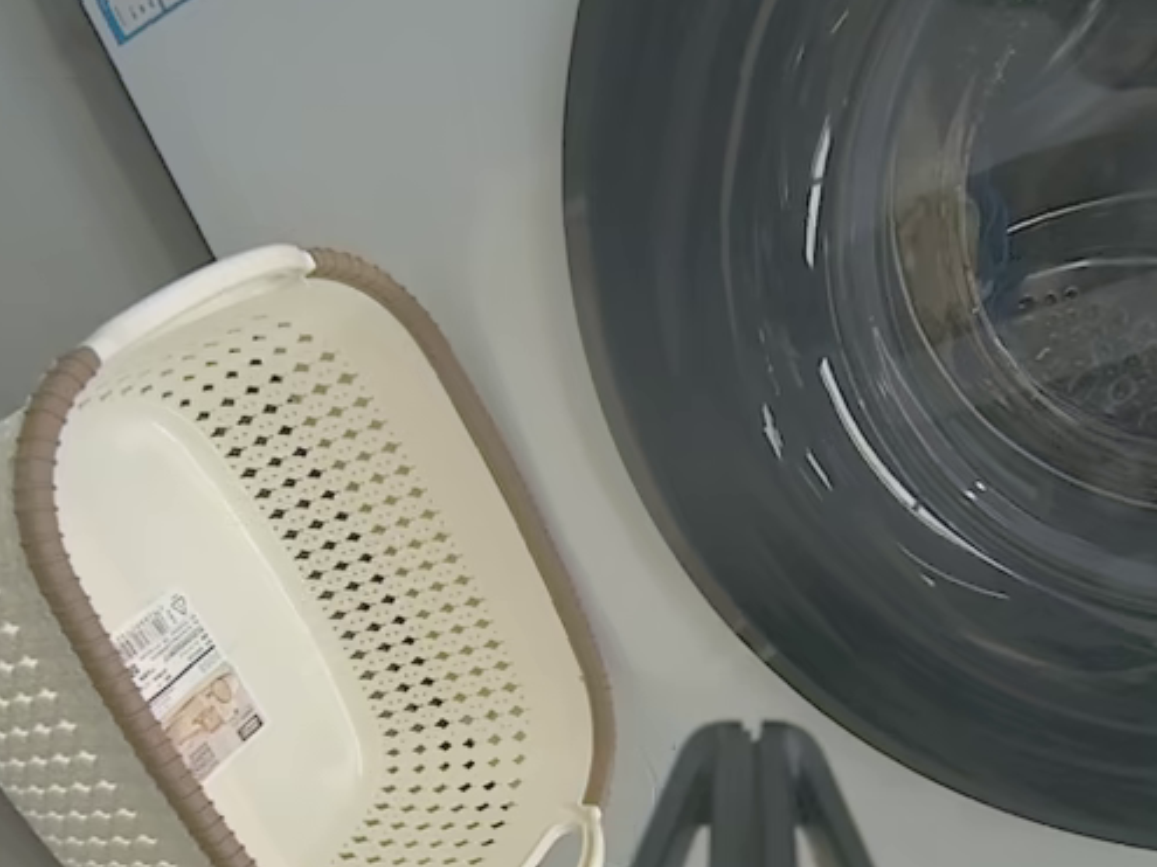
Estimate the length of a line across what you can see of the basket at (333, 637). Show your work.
Actual size ≈ 24.0 cm
Edge pixels: (34, 825), (531, 514)
Size in the image = √((531 − 34)² + (825 − 514)²) = 586 px
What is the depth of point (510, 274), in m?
0.481
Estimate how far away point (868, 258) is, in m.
0.454
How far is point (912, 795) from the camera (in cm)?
54.3
